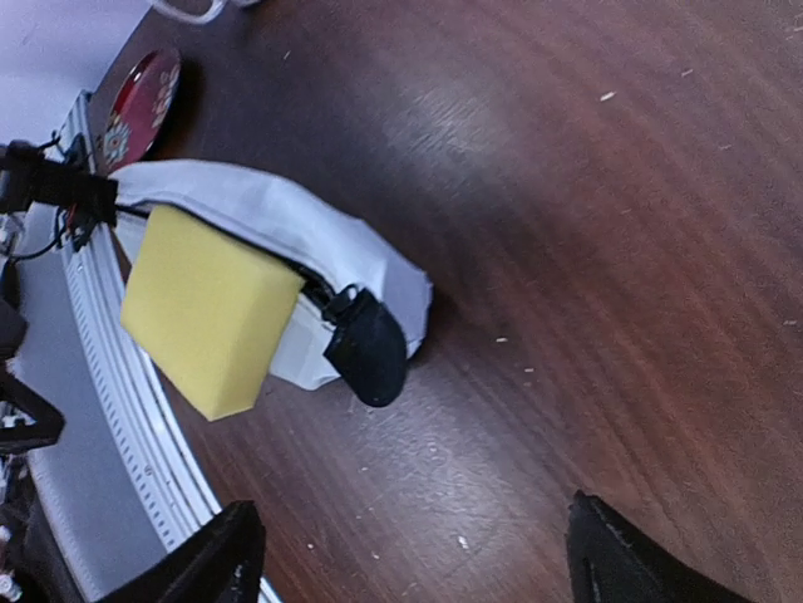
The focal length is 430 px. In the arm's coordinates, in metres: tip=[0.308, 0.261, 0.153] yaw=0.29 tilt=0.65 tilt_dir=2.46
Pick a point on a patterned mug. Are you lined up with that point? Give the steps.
Patterned mug: at (196, 19)
Going straight down, the gripper lands at: (514, 425)
Offset right in the picture ≈ -0.255 m
Offset up in the picture ≈ 0.346 m
Picture right, in the arm's axes = (cos(yaw), sin(yaw)) = (cos(0.29), sin(0.29)) = (0.958, 0.286)
Picture up, in the arm's axes = (-sin(yaw), cos(yaw)) = (-0.286, 0.958)
Move = offset right · picture right + offset up · picture up = -0.255 · (0.958, 0.286) + 0.346 · (-0.286, 0.958) = (-0.343, 0.259) m
Goal = tip + move = (0.308, 0.261) + (-0.343, 0.259) = (-0.035, 0.520) m
Length of the move = √((-0.343)² + 0.259²) = 0.430 m
Lined up (within 0.02 m)? 0.430 ≥ 0.02, so no
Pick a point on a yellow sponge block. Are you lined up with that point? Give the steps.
Yellow sponge block: at (210, 300)
Going straight down, the gripper lands at: (514, 425)
Offset right in the picture ≈ -0.100 m
Offset up in the picture ≈ 0.062 m
Picture right, in the arm's axes = (cos(yaw), sin(yaw)) = (cos(0.29), sin(0.29)) = (0.958, 0.286)
Picture up, in the arm's axes = (-sin(yaw), cos(yaw)) = (-0.286, 0.958)
Move = offset right · picture right + offset up · picture up = -0.100 · (0.958, 0.286) + 0.062 · (-0.286, 0.958) = (-0.114, 0.031) m
Goal = tip + move = (0.308, 0.261) + (-0.114, 0.031) = (0.194, 0.292) m
Length of the move = √((-0.114)² + 0.031²) = 0.118 m
Lined up (within 0.02 m)? 0.118 ≥ 0.02, so no
